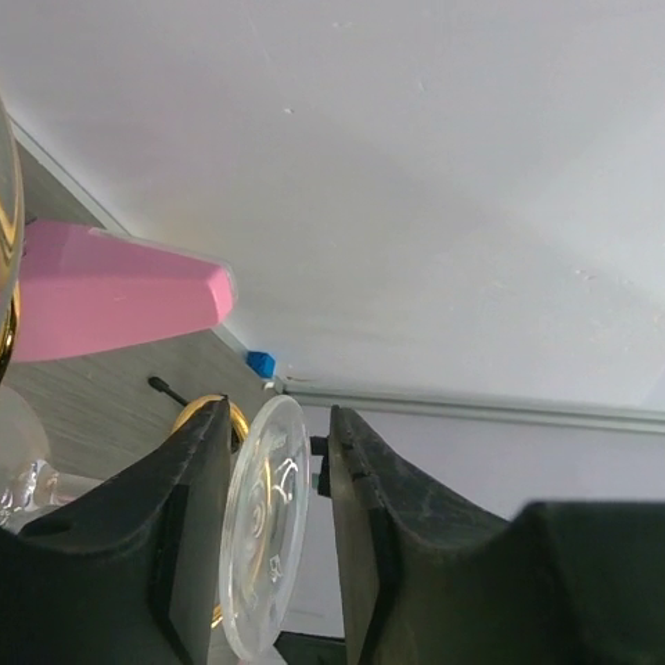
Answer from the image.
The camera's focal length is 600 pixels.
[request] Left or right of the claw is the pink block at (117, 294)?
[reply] My answer: left.
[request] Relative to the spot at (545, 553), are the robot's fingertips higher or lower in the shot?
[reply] In the shot, the robot's fingertips appear higher than the spot at (545, 553).
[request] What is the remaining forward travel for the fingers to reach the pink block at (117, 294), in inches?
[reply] Approximately 8.7 in.
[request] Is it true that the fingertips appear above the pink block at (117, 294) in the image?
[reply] No.
